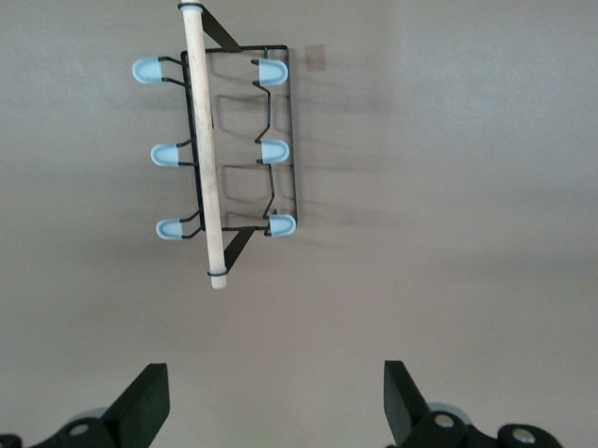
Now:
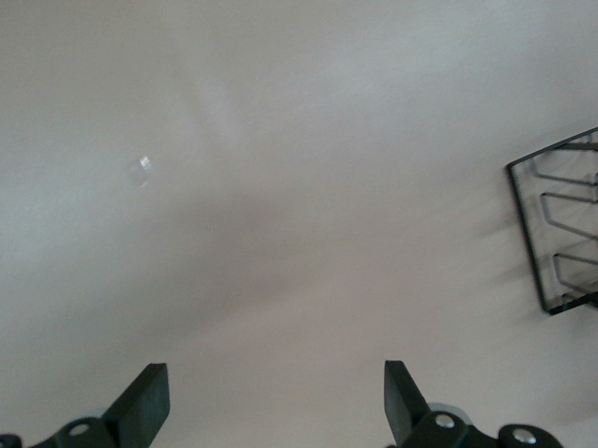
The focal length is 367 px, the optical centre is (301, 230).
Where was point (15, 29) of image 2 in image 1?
out of view
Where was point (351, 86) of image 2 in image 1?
[538, 64]
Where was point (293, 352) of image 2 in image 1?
[360, 287]
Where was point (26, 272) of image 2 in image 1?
[159, 105]
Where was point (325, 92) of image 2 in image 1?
[513, 60]
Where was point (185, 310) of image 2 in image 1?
[284, 206]
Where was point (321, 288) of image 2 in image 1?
[414, 239]
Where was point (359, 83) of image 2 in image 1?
[547, 65]
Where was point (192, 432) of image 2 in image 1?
[232, 322]
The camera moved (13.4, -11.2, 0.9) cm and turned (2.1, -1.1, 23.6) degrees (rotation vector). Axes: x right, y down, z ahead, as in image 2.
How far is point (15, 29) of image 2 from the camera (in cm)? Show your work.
In image 1: out of view, so can't triangulate
Depth by eye: about 39.7 cm
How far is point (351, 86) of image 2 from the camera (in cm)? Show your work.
In image 1: (538, 64)
Lens distortion: small
Without the rotation = (538, 64) rotated by (-2.1, 1.1, -23.6) degrees = (460, -3)
Disparity in x = 460 - 351 = 109 px
Pixels from centre = 460 - 301 = 159 px
Depth = (focal length * move right - pixels from centre * move ahead) / disparity = (367 * 13.4 - 159 * 0.9) / 109 = (4917.8 - 143.1) / 109 = 4774.7 / 109 = 43.8 cm
